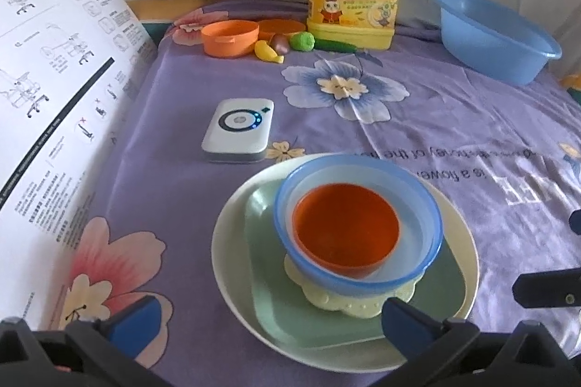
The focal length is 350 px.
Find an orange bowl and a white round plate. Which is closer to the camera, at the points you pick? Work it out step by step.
Orange bowl: pixel (345, 226), depth: about 21.8 cm
White round plate: pixel (371, 356), depth: about 17.9 cm
Depths: 17.9 < 21.8
Closer: white round plate
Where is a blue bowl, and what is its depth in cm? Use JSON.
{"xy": [487, 36], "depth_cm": 41.9}
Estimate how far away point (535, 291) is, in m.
0.135
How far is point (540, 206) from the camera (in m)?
0.282
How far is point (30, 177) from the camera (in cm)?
26.9
